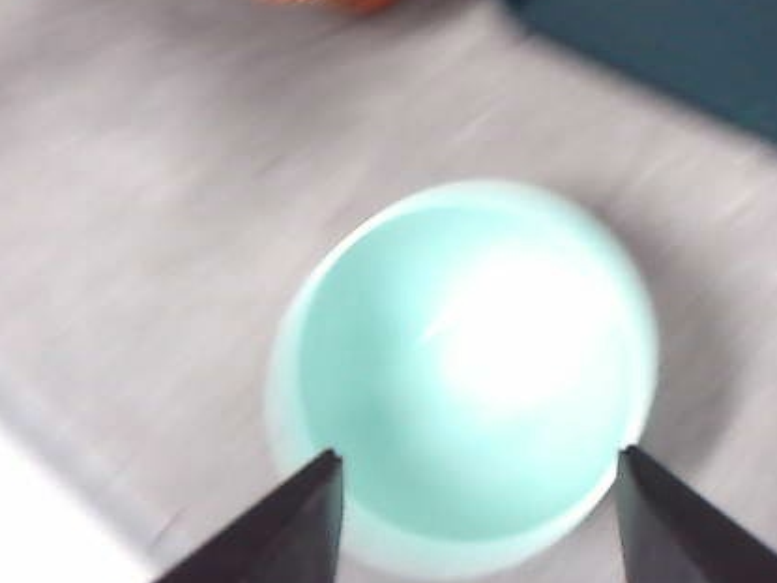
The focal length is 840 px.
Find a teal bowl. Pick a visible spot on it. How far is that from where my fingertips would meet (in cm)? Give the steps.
Where the fingertips would meet: at (482, 476), depth ≈ 12.3 cm
Teal bowl: at (467, 349), depth ≈ 32.2 cm
Forward = object depth − fingertip depth = 32.2 − 12.3 = 19.9 cm
Right of the fingertips ≈ -0.4 cm
Down from the fingertips ≈ 0.0 cm
Total distance = √(forward² + right² + down²) = √(19.9² + (-0.4)² + 0.0²) = 19.9 cm
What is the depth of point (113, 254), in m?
0.384
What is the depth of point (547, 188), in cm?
33.3
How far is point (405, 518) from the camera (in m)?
0.259
